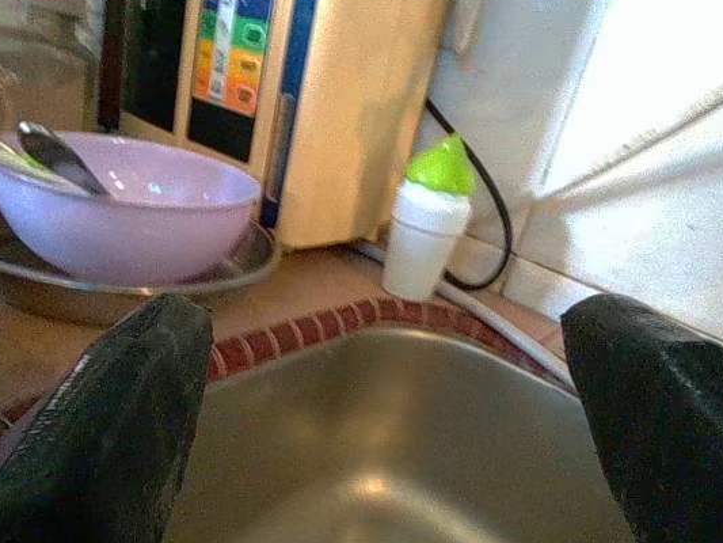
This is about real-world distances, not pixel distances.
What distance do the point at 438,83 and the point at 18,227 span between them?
33.2 centimetres

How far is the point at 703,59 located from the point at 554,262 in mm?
161

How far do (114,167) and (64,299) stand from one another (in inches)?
5.06

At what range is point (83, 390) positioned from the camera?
63mm

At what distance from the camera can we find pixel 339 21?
31.9 cm

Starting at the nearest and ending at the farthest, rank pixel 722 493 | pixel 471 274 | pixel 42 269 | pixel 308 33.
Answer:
pixel 722 493 → pixel 42 269 → pixel 308 33 → pixel 471 274

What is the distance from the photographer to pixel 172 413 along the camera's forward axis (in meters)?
0.07

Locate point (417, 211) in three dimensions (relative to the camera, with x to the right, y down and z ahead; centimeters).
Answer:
(3.6, -3.9, 35.9)

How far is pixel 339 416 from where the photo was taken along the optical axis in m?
0.36

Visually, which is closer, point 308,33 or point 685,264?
point 308,33

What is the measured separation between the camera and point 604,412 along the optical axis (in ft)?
0.29

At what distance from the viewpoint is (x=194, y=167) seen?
1.157 ft

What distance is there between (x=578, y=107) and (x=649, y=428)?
14.52 inches

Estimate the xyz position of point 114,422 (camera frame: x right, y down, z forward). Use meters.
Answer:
(-0.028, 0.017, 0.060)

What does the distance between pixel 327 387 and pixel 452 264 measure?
161 mm

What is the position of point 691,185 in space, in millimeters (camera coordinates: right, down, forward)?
(216, -56, 362)

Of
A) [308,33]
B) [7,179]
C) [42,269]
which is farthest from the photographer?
[308,33]

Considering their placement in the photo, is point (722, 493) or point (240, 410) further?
point (240, 410)

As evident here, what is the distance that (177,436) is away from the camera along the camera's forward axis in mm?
77

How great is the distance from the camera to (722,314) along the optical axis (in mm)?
361

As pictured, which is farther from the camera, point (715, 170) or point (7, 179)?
point (715, 170)

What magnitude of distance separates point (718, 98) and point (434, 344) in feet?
0.78

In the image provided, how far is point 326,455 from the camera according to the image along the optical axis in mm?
362
